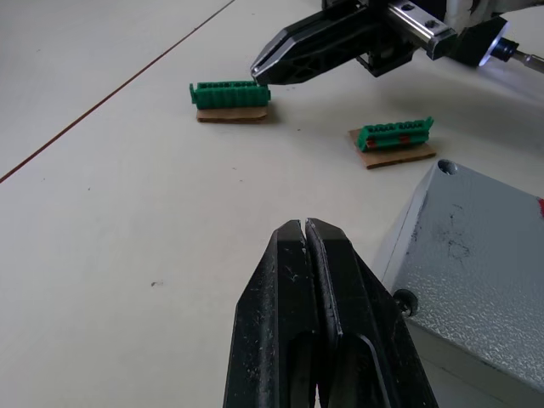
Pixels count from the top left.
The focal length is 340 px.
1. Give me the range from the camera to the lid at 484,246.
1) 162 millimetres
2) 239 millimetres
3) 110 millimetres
3
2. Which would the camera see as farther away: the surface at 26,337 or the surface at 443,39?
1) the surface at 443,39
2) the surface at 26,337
1
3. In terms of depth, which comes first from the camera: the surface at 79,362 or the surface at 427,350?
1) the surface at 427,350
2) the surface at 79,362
1
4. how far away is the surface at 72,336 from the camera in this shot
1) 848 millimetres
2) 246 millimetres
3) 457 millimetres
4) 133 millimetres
4
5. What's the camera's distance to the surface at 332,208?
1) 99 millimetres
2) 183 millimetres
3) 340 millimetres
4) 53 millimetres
2
